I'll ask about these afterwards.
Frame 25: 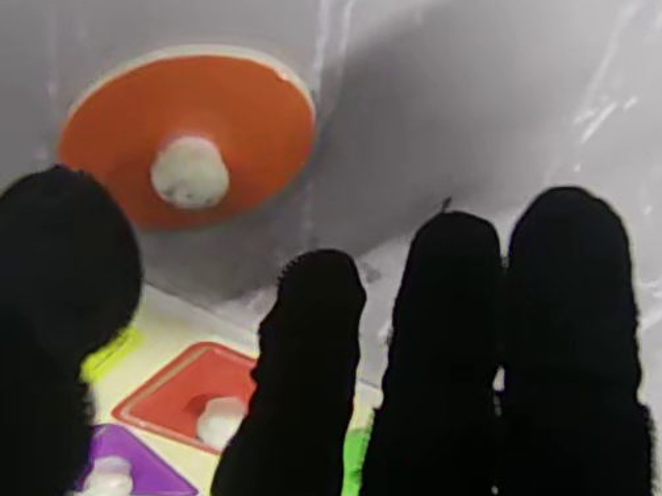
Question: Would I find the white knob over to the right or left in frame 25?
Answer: Left.

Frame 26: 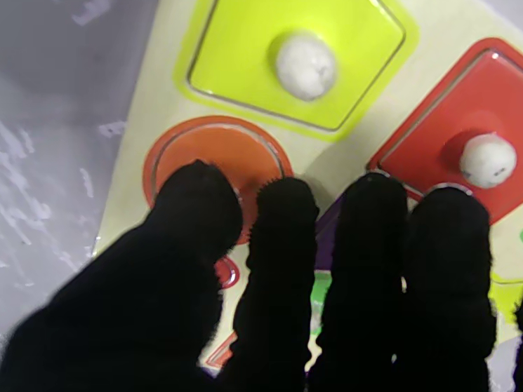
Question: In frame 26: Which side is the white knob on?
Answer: Right.

